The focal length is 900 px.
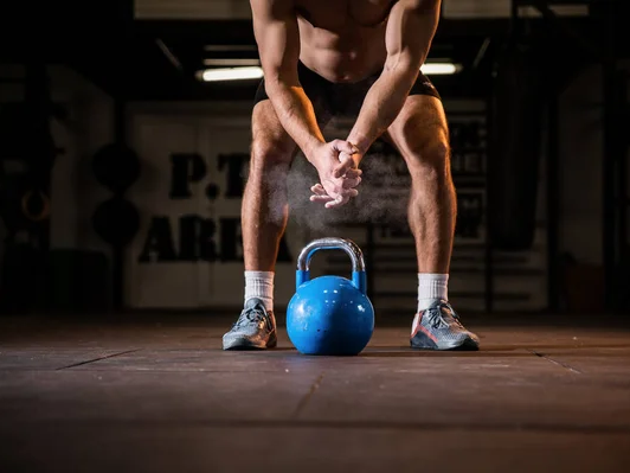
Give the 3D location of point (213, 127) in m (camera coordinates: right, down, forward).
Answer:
(-1.09, -1.17, 9.64)

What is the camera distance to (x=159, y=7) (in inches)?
314

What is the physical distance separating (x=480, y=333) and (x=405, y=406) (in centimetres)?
268

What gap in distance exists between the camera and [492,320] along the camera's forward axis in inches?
232

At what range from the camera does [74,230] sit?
9.46 metres

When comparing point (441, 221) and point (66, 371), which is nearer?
point (66, 371)

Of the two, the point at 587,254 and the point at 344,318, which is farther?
the point at 587,254

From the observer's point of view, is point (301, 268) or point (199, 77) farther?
point (199, 77)

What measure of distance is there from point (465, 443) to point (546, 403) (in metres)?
0.45

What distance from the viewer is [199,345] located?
331 cm

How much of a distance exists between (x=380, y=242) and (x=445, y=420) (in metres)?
7.69

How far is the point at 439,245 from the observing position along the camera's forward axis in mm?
3167

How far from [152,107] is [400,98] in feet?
23.4

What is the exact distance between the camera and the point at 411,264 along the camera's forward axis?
9111 millimetres

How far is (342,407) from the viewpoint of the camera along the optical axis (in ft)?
5.46

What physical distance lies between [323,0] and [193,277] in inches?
265

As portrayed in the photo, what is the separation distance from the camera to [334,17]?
310cm

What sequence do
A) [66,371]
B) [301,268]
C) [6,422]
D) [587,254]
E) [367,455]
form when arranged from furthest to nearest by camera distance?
[587,254]
[301,268]
[66,371]
[6,422]
[367,455]

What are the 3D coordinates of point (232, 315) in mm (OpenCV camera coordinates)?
(-604, 582, 6596)

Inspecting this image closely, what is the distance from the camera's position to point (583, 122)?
9355 millimetres

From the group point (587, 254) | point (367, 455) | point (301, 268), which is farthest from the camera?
point (587, 254)

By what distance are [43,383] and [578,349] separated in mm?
1869

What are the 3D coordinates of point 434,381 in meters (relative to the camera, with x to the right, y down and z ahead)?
(0.27, 0.33, 2.07)
